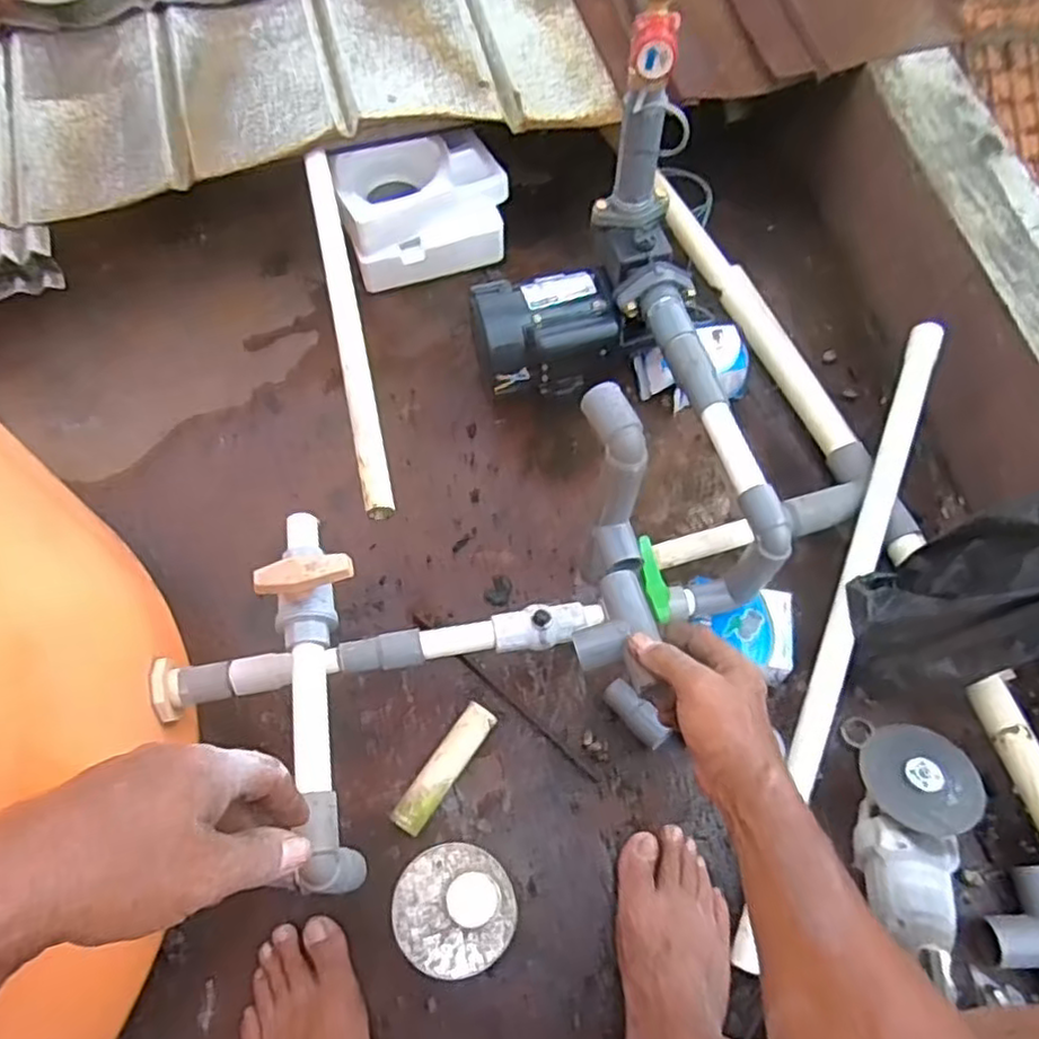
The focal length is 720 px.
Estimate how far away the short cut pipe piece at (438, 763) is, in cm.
71.7
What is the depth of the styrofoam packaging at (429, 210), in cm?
99.6
